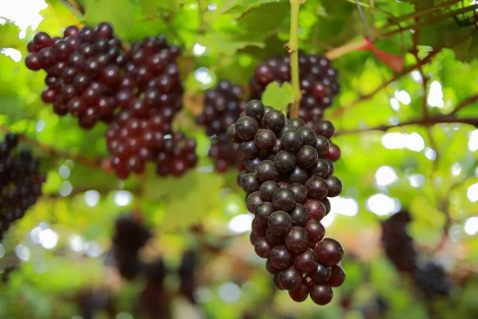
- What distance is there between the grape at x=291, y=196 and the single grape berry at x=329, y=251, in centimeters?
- 4.0 centimeters
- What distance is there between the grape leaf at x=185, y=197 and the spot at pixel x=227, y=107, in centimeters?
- 19.9 centimeters
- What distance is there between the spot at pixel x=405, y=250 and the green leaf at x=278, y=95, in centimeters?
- 54.1 centimeters
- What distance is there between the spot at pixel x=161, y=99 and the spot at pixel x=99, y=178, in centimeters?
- 28.1 centimeters
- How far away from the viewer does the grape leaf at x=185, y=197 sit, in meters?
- 0.712 meters
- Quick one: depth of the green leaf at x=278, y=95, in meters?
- 0.440 meters
